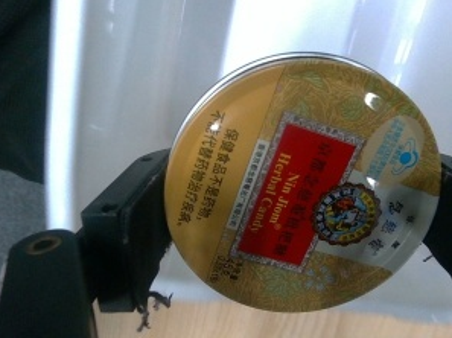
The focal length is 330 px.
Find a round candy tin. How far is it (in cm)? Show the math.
Location: (302, 186)
Opposite edges: (166, 182), (439, 182)
Size in pixels = 439 - 166 = 273 px
Physical size ≈ 6.8 cm
Depth = focal length × physical size / size in pixels = 330 × 6.8 / 273 = 8.2 cm
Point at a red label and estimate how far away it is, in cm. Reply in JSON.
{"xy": [309, 165], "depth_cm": 7.9}
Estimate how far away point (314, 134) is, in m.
0.076
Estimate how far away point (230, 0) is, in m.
0.201
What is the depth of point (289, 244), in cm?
8.6
